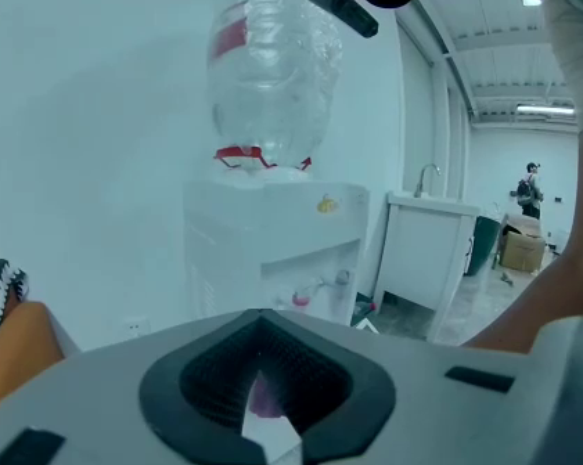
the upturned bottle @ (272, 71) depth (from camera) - 26.8 centimeters
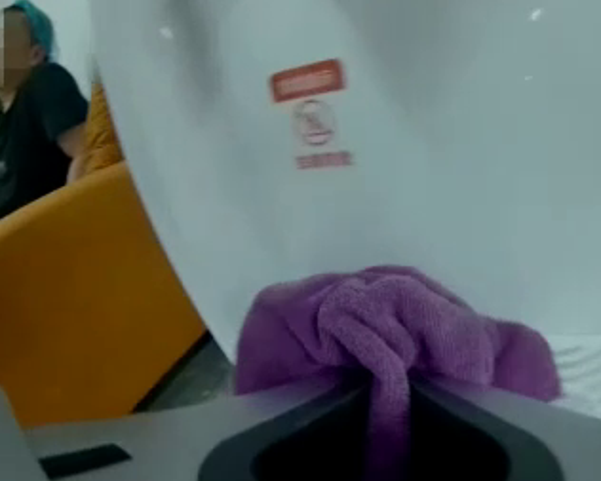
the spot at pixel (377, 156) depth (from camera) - 11.5 centimeters
